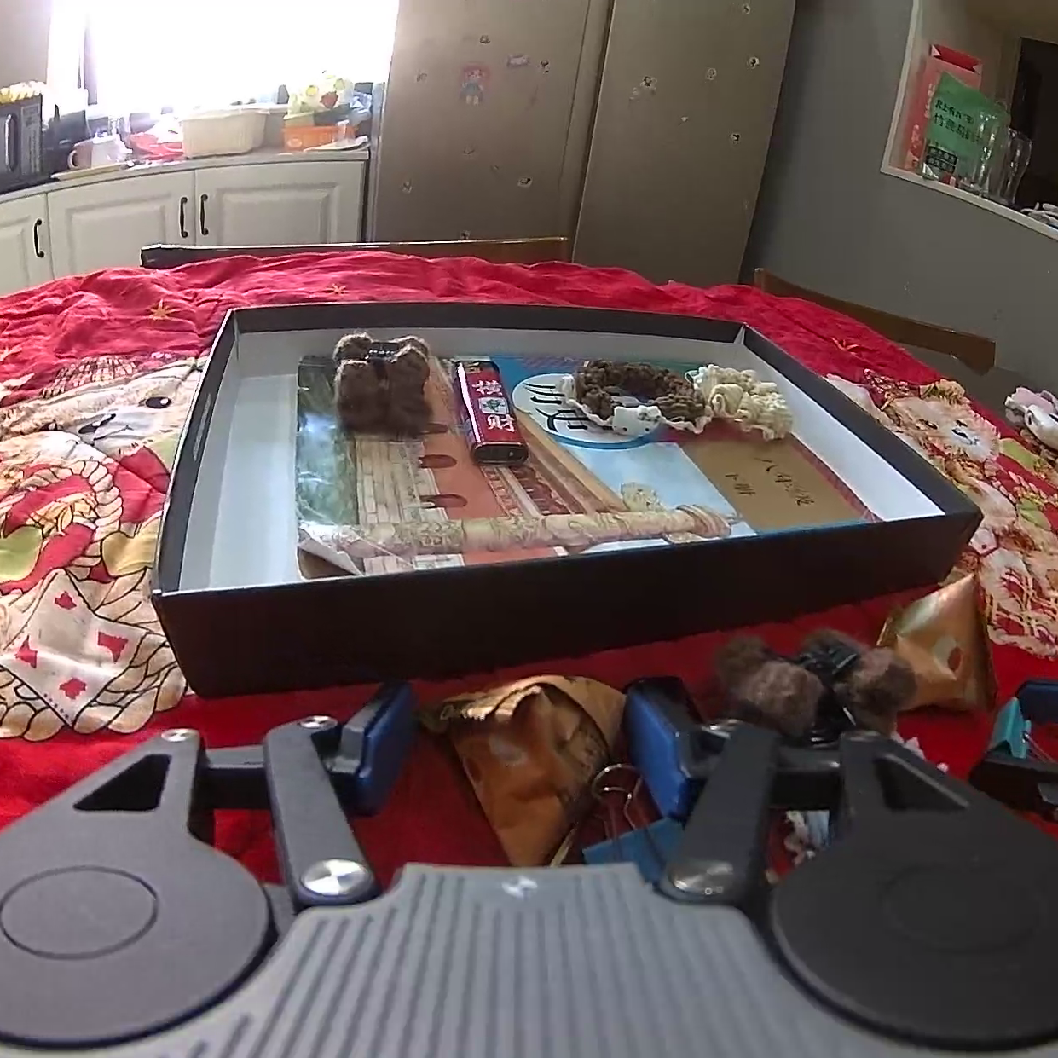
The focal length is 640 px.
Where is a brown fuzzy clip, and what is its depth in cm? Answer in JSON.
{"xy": [381, 384], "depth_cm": 26.4}
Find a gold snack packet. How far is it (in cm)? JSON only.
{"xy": [530, 755], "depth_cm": 14.0}
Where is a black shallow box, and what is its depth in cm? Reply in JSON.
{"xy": [590, 598], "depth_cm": 17.9}
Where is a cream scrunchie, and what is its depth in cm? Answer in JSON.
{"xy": [743, 397], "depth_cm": 31.3}
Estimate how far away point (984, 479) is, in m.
0.36
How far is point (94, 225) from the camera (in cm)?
125.8
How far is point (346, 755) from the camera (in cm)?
10.2
